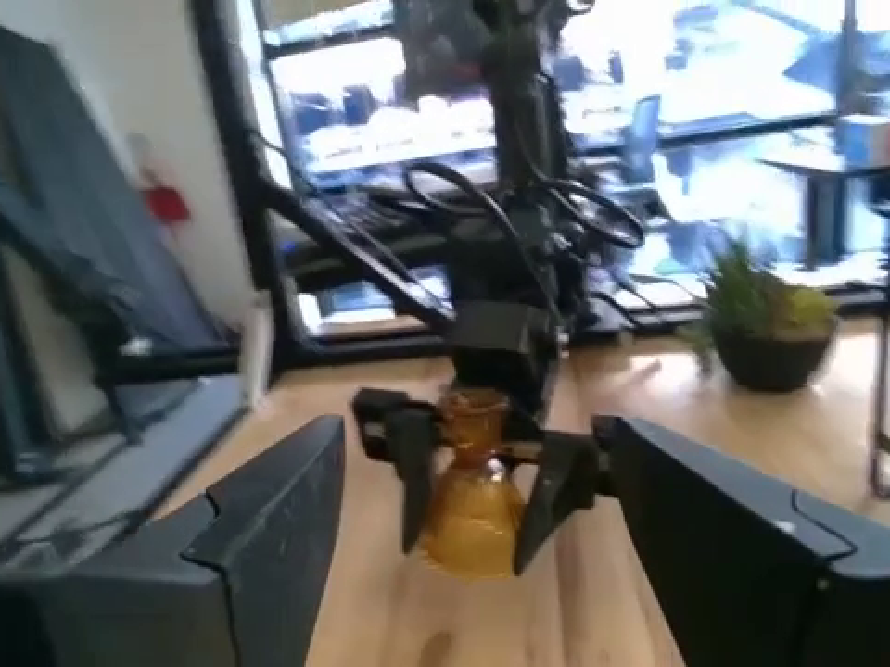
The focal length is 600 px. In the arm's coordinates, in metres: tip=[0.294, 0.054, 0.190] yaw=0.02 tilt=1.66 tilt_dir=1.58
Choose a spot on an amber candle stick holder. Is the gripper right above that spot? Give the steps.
Amber candle stick holder: pixel (477, 508)
Spot straight below the gripper: below the picture
Error right in the picture ≈ -0.005 m
Error up in the picture ≈ 0.189 m
Picture right, in the arm's axes = (cos(yaw), sin(yaw)) = (cos(0.02), sin(0.02)) = (1.000, 0.020)
Picture up, in the arm's axes = (-sin(yaw), cos(yaw)) = (-0.020, 1.000)
Move = error right × picture right + error up × picture up = -0.005 × (1.000, 0.020) + 0.189 × (-0.020, 1.000) = (-0.009, 0.189) m
Target = tip + move = (0.294, 0.054) + (-0.009, 0.189) = (0.285, 0.243) m
Distance to move = √((-0.009)² + 0.189²) = 0.189 m
Lined up (within 0.02 m)? 0.189 ≥ 0.02, so no
